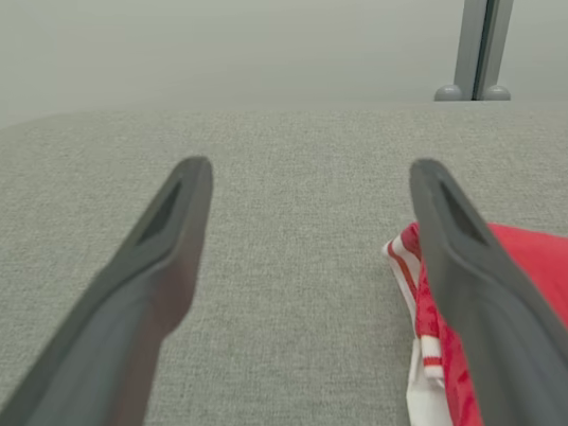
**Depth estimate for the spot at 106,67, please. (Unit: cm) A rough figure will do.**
79 cm

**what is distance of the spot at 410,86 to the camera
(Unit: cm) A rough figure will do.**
75 cm

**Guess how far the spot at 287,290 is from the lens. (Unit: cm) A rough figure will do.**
28 cm

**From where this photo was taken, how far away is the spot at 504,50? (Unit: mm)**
696 mm

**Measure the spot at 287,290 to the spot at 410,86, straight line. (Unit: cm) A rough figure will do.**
55 cm

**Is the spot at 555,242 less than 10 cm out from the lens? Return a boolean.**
false

